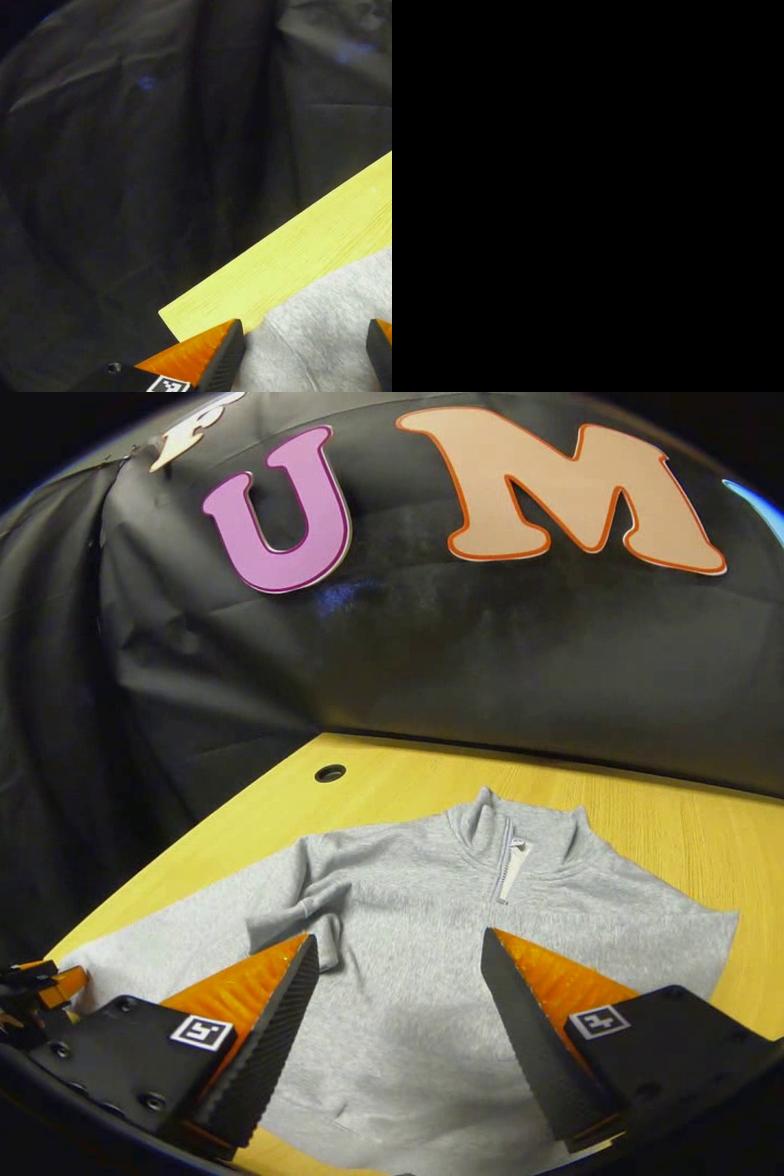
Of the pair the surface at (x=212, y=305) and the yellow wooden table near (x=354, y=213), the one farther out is the yellow wooden table near (x=354, y=213).
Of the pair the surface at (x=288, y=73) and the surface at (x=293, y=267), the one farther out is the surface at (x=288, y=73).
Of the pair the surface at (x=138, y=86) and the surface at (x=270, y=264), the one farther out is the surface at (x=138, y=86).
